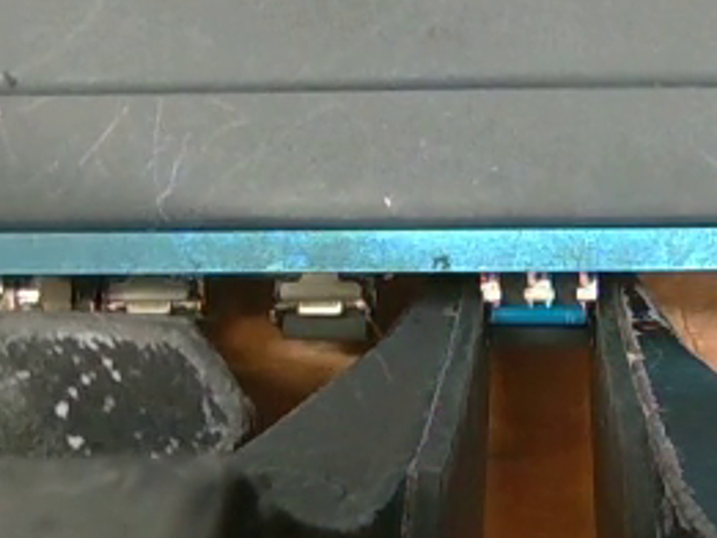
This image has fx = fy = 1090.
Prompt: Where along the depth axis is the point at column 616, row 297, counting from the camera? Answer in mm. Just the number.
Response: 124

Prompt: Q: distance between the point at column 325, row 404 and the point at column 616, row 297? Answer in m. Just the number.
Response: 0.04

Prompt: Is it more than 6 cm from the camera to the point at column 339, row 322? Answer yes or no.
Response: yes

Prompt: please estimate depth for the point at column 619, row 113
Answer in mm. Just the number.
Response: 114

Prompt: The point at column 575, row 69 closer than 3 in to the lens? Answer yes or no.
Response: no

